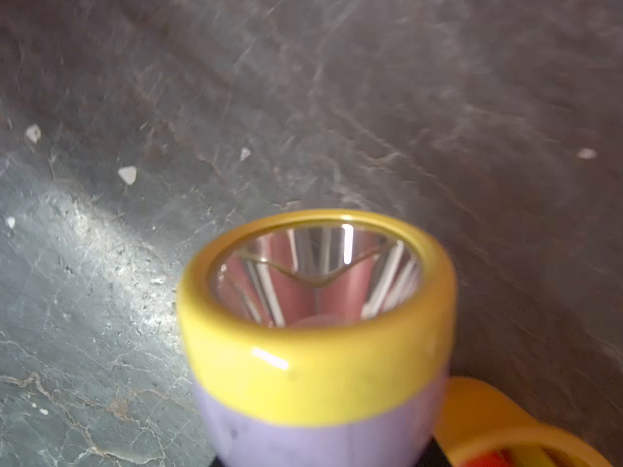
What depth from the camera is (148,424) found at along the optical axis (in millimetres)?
188

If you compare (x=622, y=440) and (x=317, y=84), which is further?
(x=622, y=440)

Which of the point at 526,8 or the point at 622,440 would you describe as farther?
the point at 622,440

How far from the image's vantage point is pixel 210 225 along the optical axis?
17.8 cm

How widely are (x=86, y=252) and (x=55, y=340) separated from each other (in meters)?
0.048

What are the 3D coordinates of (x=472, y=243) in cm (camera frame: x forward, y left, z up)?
(18.1, -8.8, -0.5)

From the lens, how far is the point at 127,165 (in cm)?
17.5

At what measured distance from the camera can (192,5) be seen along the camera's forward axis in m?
0.168

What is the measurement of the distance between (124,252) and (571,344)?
0.251m

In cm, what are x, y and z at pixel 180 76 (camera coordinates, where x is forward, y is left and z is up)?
(17.1, 6.4, 7.3)

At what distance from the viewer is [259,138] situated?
175 mm

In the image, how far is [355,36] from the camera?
6.71 inches

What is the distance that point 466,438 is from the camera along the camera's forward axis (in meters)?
0.126

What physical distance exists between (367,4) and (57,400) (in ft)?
0.827

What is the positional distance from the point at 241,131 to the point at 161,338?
0.361ft

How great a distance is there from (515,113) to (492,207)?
0.155ft

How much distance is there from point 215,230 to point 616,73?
0.224 meters

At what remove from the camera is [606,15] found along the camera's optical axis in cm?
17.1

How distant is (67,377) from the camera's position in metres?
0.185

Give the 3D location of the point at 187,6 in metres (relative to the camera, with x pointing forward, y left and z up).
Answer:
(0.168, 0.060, 0.103)
